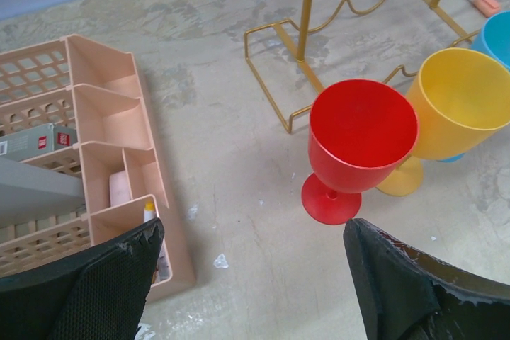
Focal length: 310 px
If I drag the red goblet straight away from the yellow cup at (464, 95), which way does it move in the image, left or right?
Left
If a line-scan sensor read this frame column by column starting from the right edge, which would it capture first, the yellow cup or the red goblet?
The yellow cup
